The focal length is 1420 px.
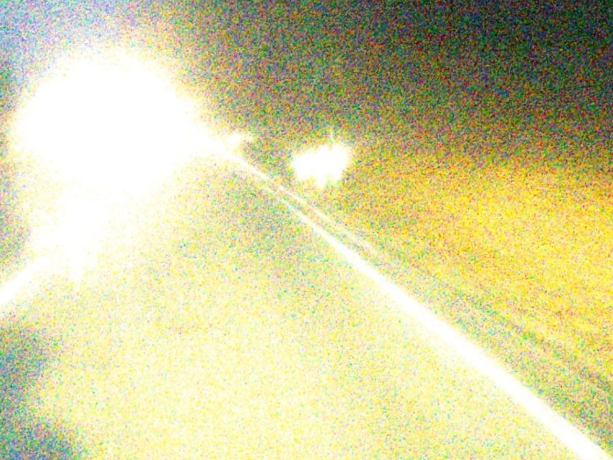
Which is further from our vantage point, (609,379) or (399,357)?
(399,357)

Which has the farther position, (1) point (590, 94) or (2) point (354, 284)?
(1) point (590, 94)

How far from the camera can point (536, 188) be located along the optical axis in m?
17.7

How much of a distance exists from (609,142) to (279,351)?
846 centimetres

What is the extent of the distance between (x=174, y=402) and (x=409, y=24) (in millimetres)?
33686

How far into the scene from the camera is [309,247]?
1788 cm

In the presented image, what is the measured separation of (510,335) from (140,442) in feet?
13.2

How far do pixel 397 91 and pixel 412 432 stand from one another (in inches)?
1428

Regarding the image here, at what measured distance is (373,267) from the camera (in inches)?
610

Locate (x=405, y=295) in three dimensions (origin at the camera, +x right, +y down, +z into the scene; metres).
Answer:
(0.91, 0.57, 13.31)

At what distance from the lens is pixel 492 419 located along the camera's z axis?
7.77 meters

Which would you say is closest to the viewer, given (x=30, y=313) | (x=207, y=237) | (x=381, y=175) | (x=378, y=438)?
(x=378, y=438)

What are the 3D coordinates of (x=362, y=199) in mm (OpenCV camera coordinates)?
(1015, -531, 25791)

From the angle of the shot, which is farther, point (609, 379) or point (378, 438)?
point (609, 379)

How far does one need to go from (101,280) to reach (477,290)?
3620mm

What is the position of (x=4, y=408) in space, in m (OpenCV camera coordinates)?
(-1.63, 0.92, 7.66)

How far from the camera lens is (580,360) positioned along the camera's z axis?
9.04m

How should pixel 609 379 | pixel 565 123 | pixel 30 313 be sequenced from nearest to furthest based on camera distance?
1. pixel 609 379
2. pixel 30 313
3. pixel 565 123

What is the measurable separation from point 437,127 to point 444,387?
2157 centimetres

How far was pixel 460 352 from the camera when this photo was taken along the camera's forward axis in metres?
10.1

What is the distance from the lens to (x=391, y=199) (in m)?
24.5

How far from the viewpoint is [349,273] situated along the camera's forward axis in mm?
14933

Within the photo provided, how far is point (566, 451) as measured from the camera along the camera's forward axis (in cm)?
695
